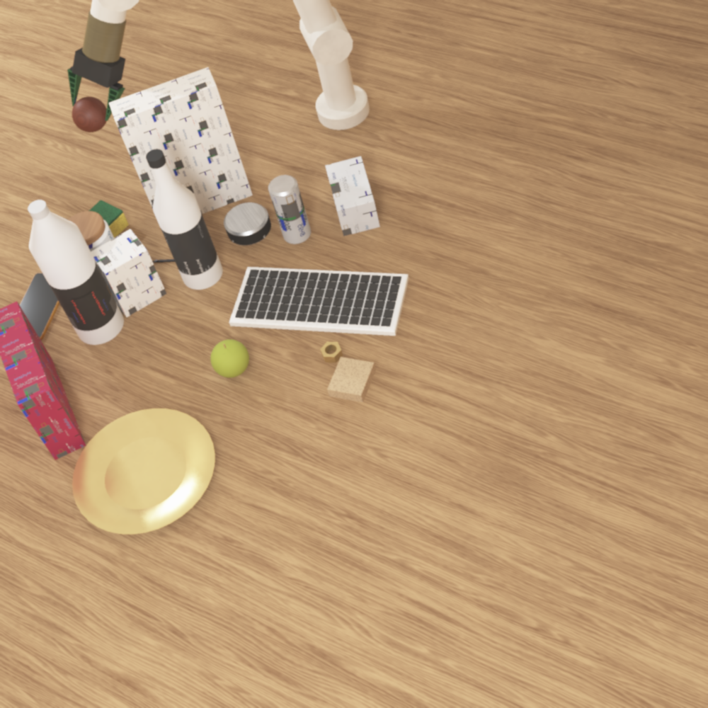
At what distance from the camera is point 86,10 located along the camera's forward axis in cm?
280.9

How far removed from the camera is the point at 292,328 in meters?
2.11

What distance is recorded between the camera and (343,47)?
2.27 meters

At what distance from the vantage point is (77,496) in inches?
77.18

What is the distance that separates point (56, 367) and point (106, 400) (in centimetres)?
13.3

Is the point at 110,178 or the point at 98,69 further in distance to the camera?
the point at 110,178

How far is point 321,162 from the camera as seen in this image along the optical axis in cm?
236.3

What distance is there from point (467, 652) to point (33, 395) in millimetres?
783

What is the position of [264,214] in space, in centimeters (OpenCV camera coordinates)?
(-16.7, -25.9, 225.2)

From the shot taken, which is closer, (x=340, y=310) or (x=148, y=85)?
(x=340, y=310)

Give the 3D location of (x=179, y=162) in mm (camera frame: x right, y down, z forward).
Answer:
(-321, -352, 2222)

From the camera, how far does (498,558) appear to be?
5.850 feet

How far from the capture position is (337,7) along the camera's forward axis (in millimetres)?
2655

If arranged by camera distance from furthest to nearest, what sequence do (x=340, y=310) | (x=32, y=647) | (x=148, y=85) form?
(x=148, y=85) → (x=340, y=310) → (x=32, y=647)

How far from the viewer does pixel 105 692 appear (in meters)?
1.76

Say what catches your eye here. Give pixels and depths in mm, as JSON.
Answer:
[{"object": "plate", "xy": [143, 471], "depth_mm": 1982}, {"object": "nut", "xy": [333, 356], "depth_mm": 2043}]

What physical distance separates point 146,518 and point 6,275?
66.9cm

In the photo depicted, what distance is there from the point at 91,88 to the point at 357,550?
131.7 centimetres
